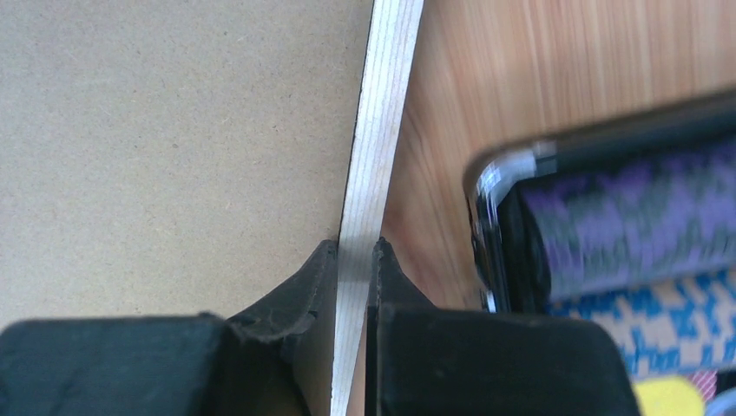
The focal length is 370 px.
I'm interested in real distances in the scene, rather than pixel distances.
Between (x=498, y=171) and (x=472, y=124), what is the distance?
35 mm

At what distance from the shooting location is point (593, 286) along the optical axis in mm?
116

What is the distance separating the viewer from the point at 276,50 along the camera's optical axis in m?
0.134

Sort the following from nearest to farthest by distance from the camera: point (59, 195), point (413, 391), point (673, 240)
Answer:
point (413, 391)
point (673, 240)
point (59, 195)

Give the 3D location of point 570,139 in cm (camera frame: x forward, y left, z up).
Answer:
(11.3, -6.3, 2.0)

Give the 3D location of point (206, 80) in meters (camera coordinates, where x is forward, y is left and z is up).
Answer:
(0.139, 0.059, 0.047)

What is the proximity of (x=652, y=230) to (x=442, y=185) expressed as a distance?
0.070 metres

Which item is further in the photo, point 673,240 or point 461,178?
point 461,178

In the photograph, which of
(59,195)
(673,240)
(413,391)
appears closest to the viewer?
(413,391)

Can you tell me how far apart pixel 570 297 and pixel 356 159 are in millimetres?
91

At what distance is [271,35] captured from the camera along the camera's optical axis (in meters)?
0.133

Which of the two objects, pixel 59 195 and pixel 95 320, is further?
pixel 59 195

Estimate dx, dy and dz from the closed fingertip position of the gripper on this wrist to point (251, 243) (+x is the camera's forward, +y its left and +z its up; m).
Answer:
(0.015, 0.044, 0.001)

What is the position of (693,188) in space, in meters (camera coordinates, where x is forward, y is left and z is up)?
(0.108, -0.096, 0.005)

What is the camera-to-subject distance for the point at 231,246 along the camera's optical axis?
0.165 m

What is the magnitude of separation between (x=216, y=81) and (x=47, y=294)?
0.134m

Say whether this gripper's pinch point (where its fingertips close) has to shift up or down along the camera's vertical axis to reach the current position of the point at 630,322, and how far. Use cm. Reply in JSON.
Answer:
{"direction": "down", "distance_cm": 2.1}

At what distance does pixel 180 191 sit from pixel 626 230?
162 millimetres

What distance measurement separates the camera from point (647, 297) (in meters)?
0.126

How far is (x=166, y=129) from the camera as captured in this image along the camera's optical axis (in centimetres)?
14.6

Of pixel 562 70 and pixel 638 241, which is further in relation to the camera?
pixel 562 70

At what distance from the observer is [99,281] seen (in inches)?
6.82

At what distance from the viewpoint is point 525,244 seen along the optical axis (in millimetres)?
119

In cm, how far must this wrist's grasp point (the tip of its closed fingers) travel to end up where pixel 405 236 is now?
2.6

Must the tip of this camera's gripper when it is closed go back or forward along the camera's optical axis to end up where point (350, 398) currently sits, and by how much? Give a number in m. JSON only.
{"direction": "forward", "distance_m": 0.032}

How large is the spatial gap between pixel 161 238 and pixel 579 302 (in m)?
0.171

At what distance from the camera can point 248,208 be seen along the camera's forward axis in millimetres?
157
